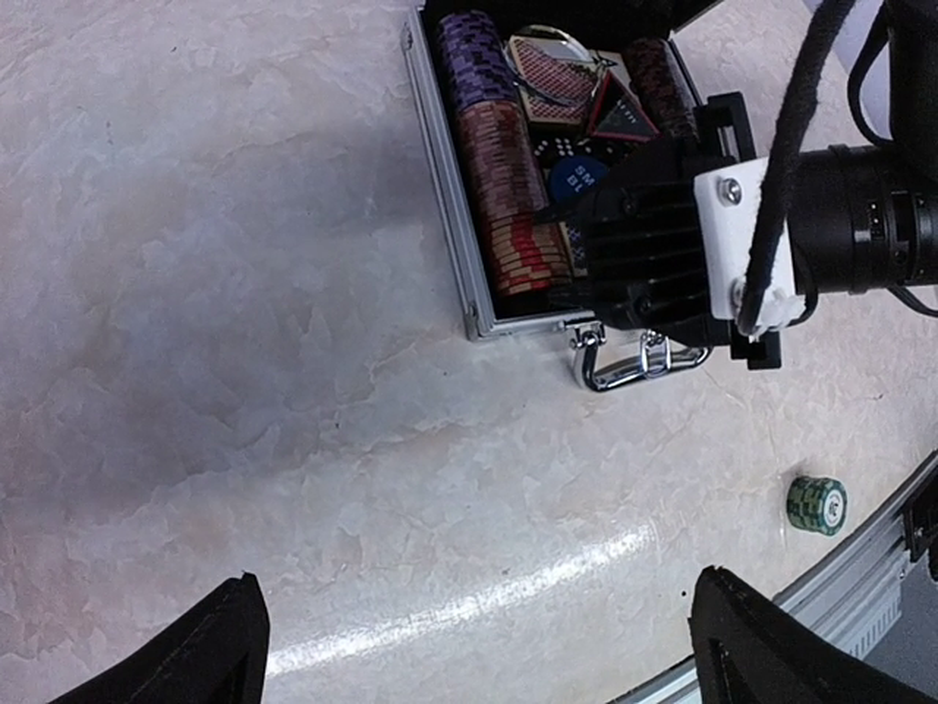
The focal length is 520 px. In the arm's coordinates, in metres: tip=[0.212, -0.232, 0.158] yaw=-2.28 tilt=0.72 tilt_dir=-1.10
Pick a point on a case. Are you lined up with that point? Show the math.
Case: at (607, 25)
Spot straight below the gripper: (372, 522)
Error right in the picture ≈ 0.141 m
Error up in the picture ≈ 0.311 m
Picture right, in the arm's axes = (cos(yaw), sin(yaw)) = (cos(-2.28), sin(-2.28)) = (-0.651, -0.759)
Picture up, in the arm's axes = (-sin(yaw), cos(yaw)) = (0.759, -0.651)
Move = error right · picture right + error up · picture up = 0.141 · (-0.651, -0.759) + 0.311 · (0.759, -0.651) = (0.144, -0.309) m
Goal = tip + move = (0.212, -0.232) + (0.144, -0.309) = (0.356, -0.541) m
Length of the move = √(0.144² + (-0.309)²) = 0.341 m
Lined up (within 0.02 m)? 0.341 ≥ 0.02, so no
